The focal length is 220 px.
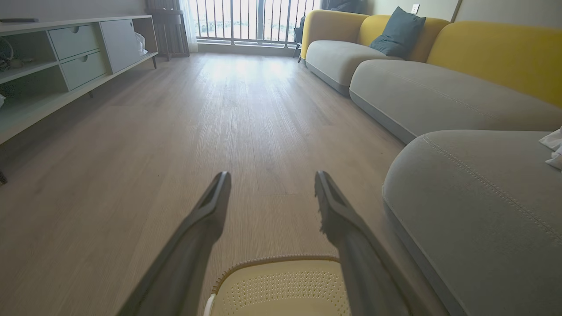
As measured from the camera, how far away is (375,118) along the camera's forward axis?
4.439ft

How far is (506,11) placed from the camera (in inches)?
47.57

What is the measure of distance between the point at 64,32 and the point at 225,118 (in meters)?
0.862

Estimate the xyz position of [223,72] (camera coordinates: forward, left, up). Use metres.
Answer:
(2.177, 0.588, 0.873)

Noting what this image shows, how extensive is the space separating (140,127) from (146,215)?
2.198 ft

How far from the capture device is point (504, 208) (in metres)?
0.367

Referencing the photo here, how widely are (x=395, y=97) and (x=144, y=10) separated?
2.817m

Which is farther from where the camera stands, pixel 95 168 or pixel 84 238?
pixel 95 168

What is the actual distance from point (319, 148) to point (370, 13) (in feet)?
7.876

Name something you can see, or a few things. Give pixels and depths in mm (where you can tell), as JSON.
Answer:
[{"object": "blue-grey pillow", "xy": [398, 30], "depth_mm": 1632}, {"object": "low pale-green cabinet", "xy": [63, 52], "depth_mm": 954}, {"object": "railed balcony window", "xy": [254, 19]}]

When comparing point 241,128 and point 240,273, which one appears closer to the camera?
point 240,273

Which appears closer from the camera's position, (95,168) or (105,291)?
(105,291)

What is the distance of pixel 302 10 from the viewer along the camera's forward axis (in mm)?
3110

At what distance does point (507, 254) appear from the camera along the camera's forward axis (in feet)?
1.138

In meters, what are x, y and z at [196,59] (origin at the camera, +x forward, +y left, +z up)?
(2.574, 1.029, 1.196)

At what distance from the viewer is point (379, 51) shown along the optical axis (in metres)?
1.741

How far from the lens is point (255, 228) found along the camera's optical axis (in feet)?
2.219

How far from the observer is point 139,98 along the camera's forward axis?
1.479 metres
